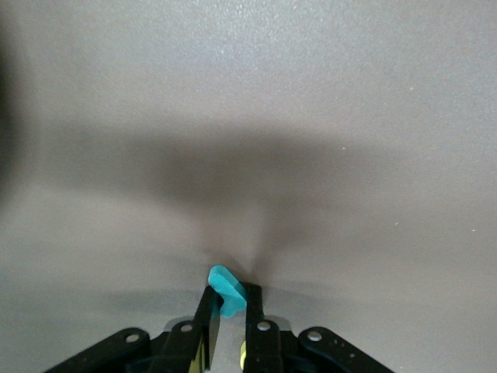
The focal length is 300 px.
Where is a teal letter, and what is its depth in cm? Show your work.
Pixel: (225, 291)
Edge pixels: (217, 265), (237, 312)
Apparent span = sqrt((237 - 217)^2 + (312 - 265)^2) = 51 px
Real span: about 2.7 cm
Depth = focal length * real span / apparent span = 300 * 2.7 / 51 = 15.9 cm
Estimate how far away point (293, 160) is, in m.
0.136
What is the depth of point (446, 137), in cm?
13.5
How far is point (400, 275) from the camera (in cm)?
15.8
